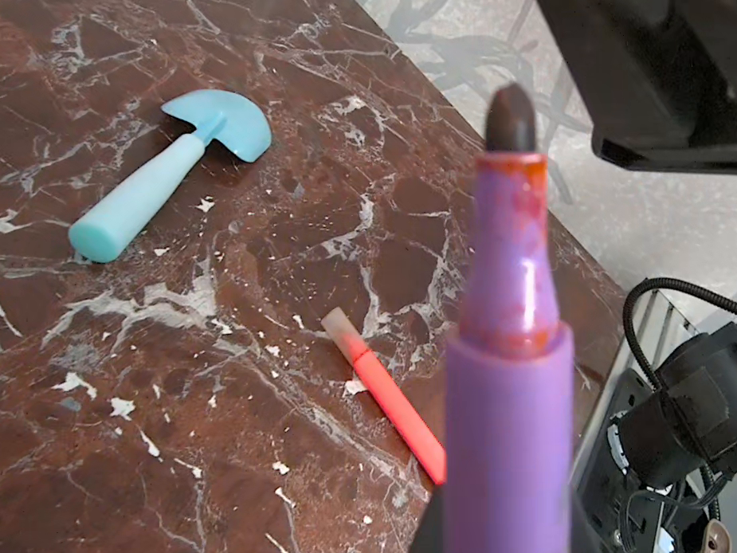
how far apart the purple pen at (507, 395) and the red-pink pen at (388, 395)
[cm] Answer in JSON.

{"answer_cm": 31.7}

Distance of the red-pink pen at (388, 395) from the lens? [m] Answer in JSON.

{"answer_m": 0.366}

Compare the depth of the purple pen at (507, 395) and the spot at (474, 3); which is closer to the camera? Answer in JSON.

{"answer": "purple pen at (507, 395)"}

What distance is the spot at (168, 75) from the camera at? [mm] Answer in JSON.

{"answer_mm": 465}

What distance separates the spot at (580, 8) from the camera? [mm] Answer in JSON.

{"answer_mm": 76}

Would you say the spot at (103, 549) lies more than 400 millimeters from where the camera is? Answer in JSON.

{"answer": false}

